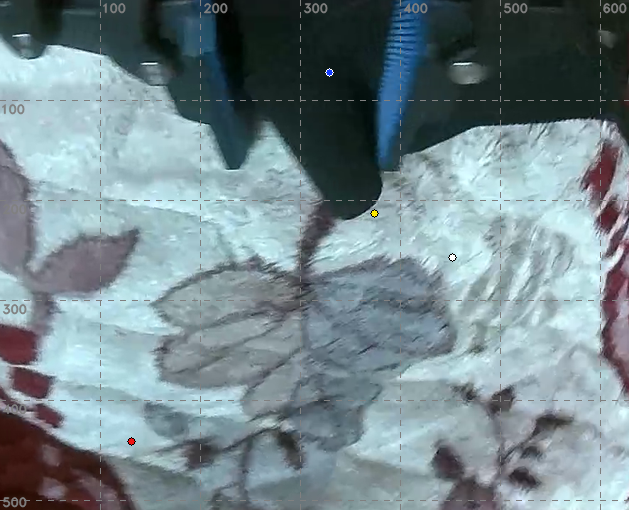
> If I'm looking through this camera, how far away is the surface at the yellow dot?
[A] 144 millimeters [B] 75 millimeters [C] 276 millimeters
[A] 144 millimeters
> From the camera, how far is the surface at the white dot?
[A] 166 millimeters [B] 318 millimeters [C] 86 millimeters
[A] 166 millimeters
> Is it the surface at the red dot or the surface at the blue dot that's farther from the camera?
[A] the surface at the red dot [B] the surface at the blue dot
[A] the surface at the red dot
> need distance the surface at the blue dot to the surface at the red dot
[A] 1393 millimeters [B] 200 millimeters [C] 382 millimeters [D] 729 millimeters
[B] 200 millimeters
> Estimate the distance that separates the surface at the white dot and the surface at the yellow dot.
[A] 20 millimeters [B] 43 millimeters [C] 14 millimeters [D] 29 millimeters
[B] 43 millimeters
